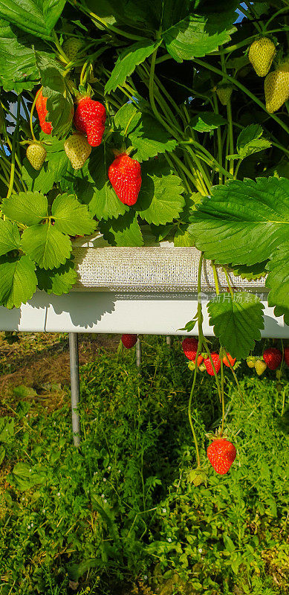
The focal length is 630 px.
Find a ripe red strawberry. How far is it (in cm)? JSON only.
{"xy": [125, 178], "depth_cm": 53.6}
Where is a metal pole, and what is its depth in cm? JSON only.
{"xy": [75, 386], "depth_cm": 134.2}
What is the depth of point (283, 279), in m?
0.456
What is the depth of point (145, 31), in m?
0.498
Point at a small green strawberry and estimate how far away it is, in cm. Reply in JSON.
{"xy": [261, 55], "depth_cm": 50.2}
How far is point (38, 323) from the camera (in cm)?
57.8
